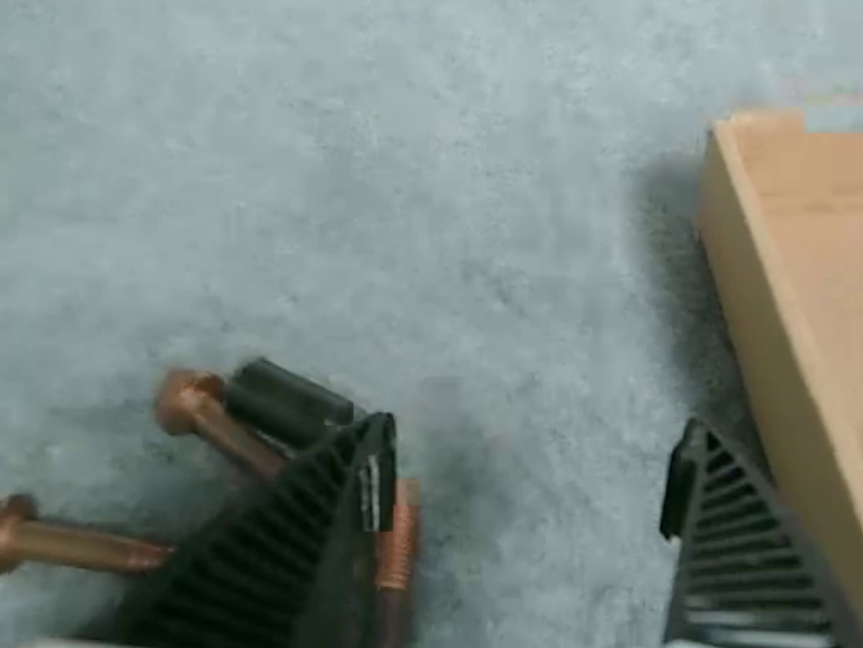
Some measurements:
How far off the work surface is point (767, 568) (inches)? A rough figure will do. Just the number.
4
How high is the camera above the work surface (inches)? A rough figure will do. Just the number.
7
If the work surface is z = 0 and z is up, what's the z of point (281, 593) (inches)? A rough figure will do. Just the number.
4
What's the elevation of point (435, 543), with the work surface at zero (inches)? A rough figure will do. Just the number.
0
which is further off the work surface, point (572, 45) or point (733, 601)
point (733, 601)
